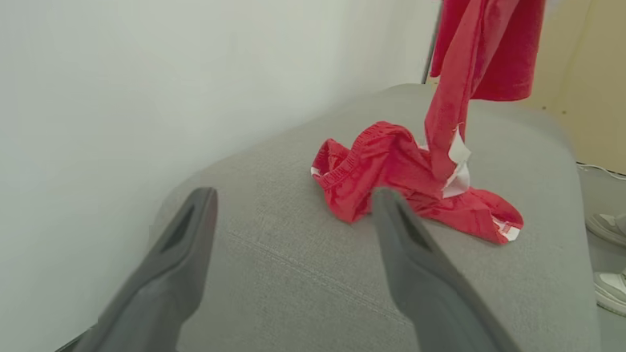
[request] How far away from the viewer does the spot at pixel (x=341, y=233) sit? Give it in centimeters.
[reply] 45.4 cm
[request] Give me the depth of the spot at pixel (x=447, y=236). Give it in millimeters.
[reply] 454 mm
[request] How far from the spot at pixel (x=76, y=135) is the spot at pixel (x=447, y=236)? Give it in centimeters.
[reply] 47.7 cm
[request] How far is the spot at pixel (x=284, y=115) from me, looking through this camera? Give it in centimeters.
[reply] 90.0 cm
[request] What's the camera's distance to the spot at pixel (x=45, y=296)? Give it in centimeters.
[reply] 55.2 cm
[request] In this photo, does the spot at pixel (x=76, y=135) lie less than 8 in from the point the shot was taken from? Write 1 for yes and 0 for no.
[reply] 0
